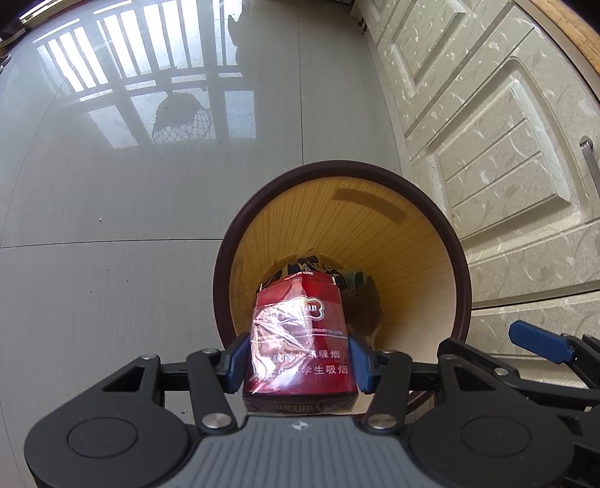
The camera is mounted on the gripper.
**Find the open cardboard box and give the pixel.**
I don't see any open cardboard box in this image.

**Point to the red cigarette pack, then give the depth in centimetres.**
(300, 338), 13.3 cm

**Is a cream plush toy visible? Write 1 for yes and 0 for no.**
0

